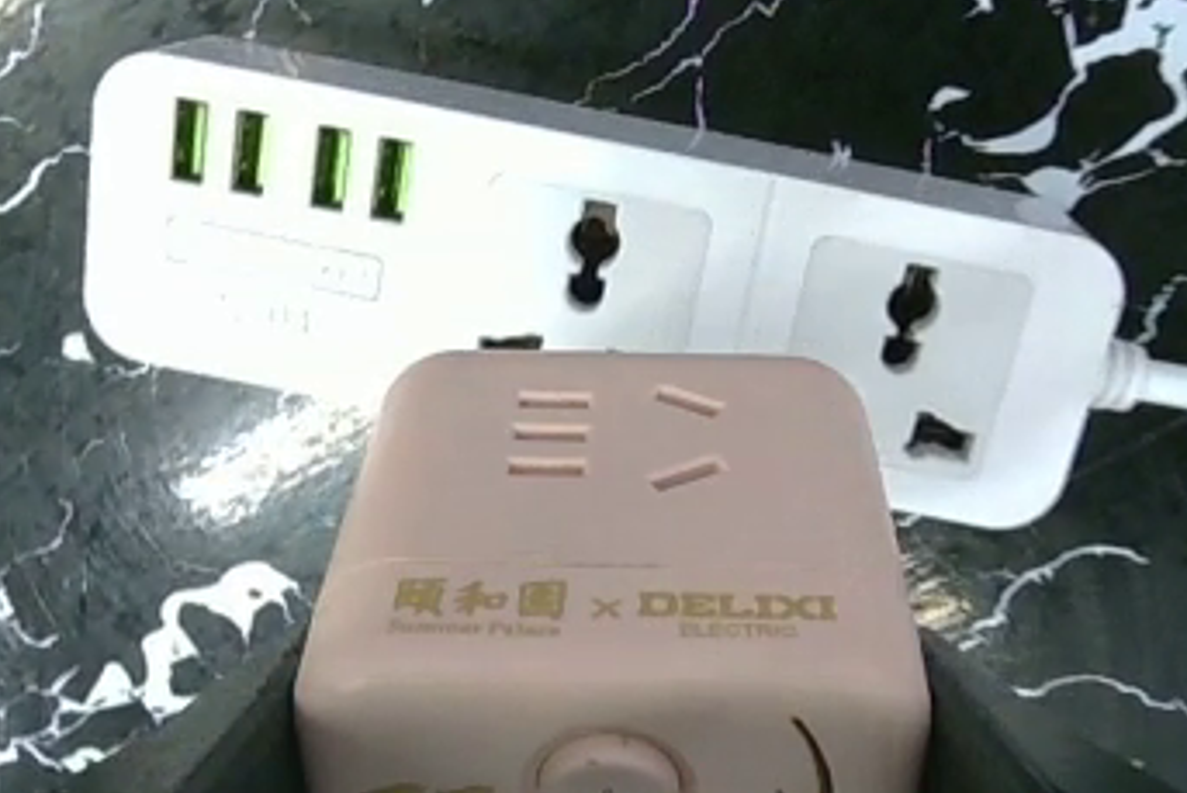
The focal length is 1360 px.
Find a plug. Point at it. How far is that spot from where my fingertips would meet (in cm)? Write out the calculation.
Where the fingertips would meet: at (613, 648), depth ≈ 14.9 cm
Plug: at (610, 708), depth ≈ 11.3 cm
Forward = object depth − fingertip depth = 11.3 − 14.9 = -3.6 cm
Right of the fingertips ≈ 0.0 cm
Down from the fingertips ≈ 0.0 cm
Straight-line distance = √(forward² + right² + down²) = √((-3.6)² + 0.0² + 0.0²) = 3.6 cm
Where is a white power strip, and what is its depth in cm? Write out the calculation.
Pixel: (313, 223)
Edge pixels: (91, 182), (1100, 379)
Apparent size = √((1100 − 91)² + (379 − 182)²) = 1028 px
Real size ≈ 15.8 cm
Depth = focal length × real size / apparent size = 1360 × 15.8 / 1028 = 20.9 cm
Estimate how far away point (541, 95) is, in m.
0.23
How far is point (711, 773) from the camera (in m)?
0.12
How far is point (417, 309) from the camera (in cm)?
21.1
